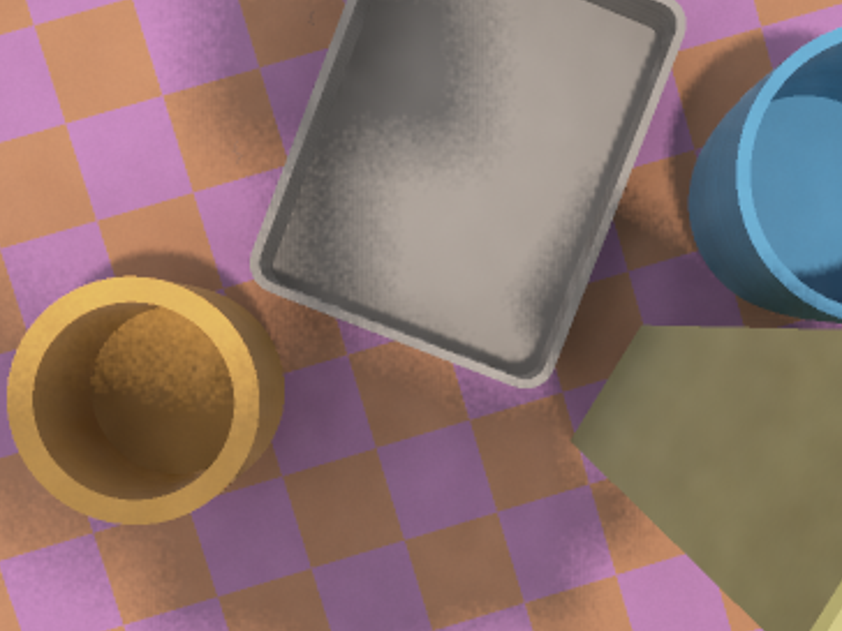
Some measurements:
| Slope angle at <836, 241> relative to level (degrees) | 0 |
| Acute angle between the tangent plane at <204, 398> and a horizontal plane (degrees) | 0 |
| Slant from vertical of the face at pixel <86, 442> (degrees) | 1 |
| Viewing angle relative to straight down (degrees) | 1 |
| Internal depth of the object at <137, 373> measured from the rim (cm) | 3.2 |
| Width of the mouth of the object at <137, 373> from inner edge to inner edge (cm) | 3.6 |
